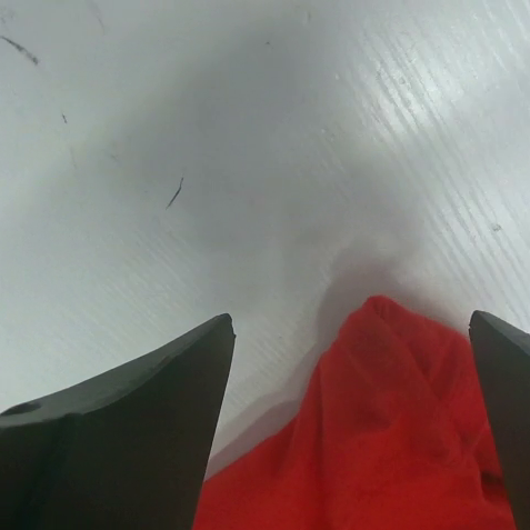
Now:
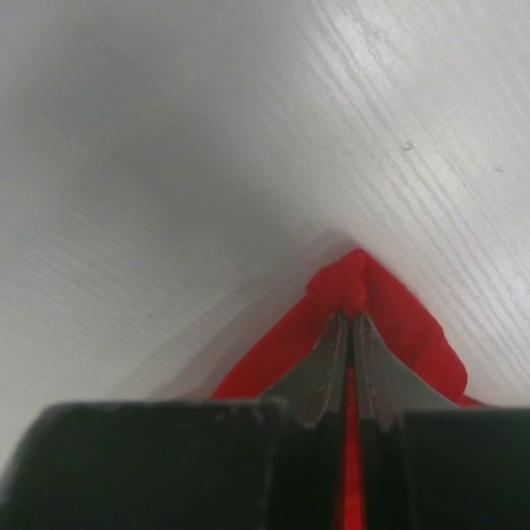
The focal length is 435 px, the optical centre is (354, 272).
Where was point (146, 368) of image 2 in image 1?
[266, 378]
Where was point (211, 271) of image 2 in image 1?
[331, 308]
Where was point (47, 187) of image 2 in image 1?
[229, 235]
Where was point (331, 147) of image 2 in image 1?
[438, 223]
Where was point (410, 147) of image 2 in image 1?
[499, 228]
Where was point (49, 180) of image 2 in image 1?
[231, 231]
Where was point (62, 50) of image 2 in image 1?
[263, 146]
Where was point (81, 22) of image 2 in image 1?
[280, 129]
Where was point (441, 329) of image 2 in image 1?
hidden
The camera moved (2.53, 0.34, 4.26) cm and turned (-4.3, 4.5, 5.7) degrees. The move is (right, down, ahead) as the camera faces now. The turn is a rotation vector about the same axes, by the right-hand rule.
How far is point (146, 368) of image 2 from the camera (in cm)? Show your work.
In image 1: (266, 378)
Lens distortion: small
Corrected for the turn = (266, 378) rotated by (4.3, -4.5, -5.7) degrees = (241, 355)
Parallax in x = 241 − 146 = 95 px
Pixels from centre = 241 − 354 = -113 px
Depth = (focal length × move right − pixels from centre × move ahead) ÷ parallax = (435 × 2.53 − (-113) × 4.26) ÷ 95 = (1100.55 − (-481.38)) ÷ 95 = 1581.93 ÷ 95 = 16.7 cm
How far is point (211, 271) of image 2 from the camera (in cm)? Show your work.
In image 1: (331, 308)
Lens distortion: small
Corrected for the turn = (331, 308) rotated by (4.3, -4.5, -5.7) degrees = (299, 279)
Parallax in x = 299 − 211 = 88 px
Pixels from centre = 299 − 354 = -55 px
Depth = (focal length × move right − pixels from centre × move ahead) ÷ parallax = (435 × 2.53 − (-55) × 4.26) ÷ 88 = (1100.55 − (-234.3)) ÷ 88 = 1334.85 ÷ 88 = 15.2 cm
